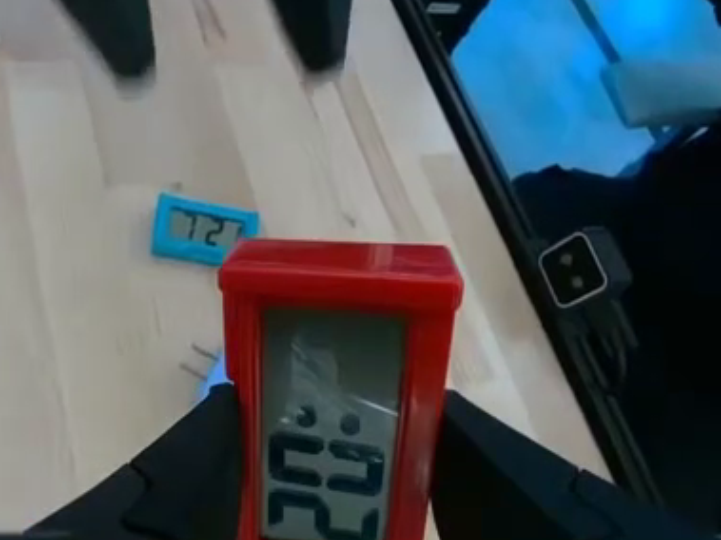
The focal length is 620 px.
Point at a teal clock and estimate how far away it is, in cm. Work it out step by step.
Pixel: (202, 227)
Endpoints: (198, 262), (209, 204)
Apparent span = √((209 − 198)² + (262 − 204)²) = 59 px
Actual span ≈ 3.7 cm
Distance from the camera = focal length × actual span / apparent span = 620 × 3.7 / 59 = 38.9 cm
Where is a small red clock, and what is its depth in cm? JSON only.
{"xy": [337, 417], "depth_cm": 9.8}
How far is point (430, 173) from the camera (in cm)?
47.1
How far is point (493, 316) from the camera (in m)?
0.431
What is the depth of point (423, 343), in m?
0.091
